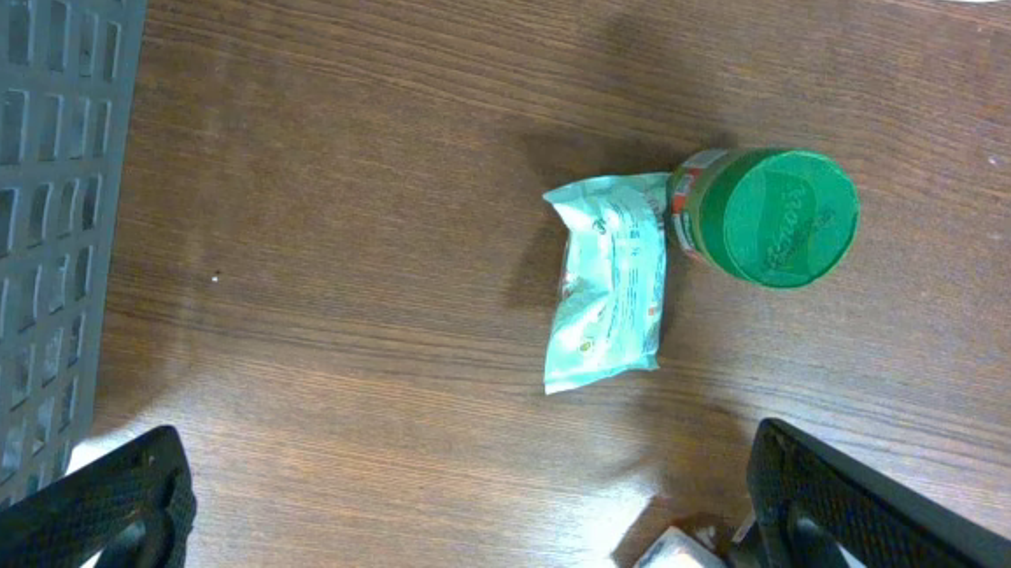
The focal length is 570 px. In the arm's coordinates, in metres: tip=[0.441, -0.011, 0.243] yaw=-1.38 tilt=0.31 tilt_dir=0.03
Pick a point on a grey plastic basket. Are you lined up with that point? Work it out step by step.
Grey plastic basket: pixel (25, 0)
Spot straight below the gripper: (451, 247)
Offset right in the image ≈ -0.163 m
Offset up in the image ≈ 0.110 m
Image right, in the arm's axes = (cos(yaw), sin(yaw)) = (cos(-1.38), sin(-1.38)) = (0.190, -0.982)
Image up, in the arm's axes = (-sin(yaw), cos(yaw)) = (0.982, 0.190)
Move = offset right × image right + offset up × image up = -0.163 × (0.190, -0.982) + 0.110 × (0.982, 0.190) = (0.077, 0.181) m
New position = tip + move = (0.441, -0.011) + (0.077, 0.181) = (0.518, 0.170) m
Distance to move = √(0.077² + 0.181²) = 0.197 m
Lined up (within 0.02 m)? 0.197 ≥ 0.02, so no
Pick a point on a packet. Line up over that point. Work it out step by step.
Packet: pixel (608, 207)
Spot straight below the gripper: (451, 247)
Offset right in the image ≈ 0.082 m
Offset up in the image ≈ 0.028 m
Image right, in the arm's axes = (cos(yaw), sin(yaw)) = (cos(-1.38), sin(-1.38)) = (0.190, -0.982)
Image up, in the arm's axes = (-sin(yaw), cos(yaw)) = (0.982, 0.190)
Move = offset right × image right + offset up × image up = 0.082 × (0.190, -0.982) + 0.028 × (0.982, 0.190) = (0.043, -0.075) m
New position = tip + move = (0.441, -0.011) + (0.043, -0.075) = (0.484, -0.086) m
Distance to move = √(0.043² + (-0.075)²) = 0.086 m
Lined up before moving (within 0.02 m)? 0.086 ≥ 0.02, so no
